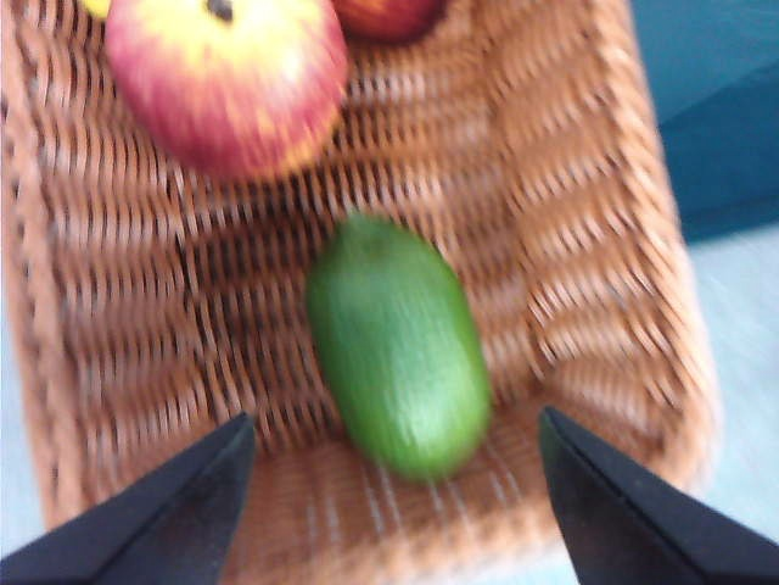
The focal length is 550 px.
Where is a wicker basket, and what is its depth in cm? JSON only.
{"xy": [573, 245], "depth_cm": 19.6}
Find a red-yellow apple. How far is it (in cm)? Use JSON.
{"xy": [225, 81], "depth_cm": 15.1}
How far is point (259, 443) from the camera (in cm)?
20.8
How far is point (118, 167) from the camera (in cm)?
18.6
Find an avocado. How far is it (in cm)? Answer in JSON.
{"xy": [397, 346], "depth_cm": 16.4}
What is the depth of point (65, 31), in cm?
17.4
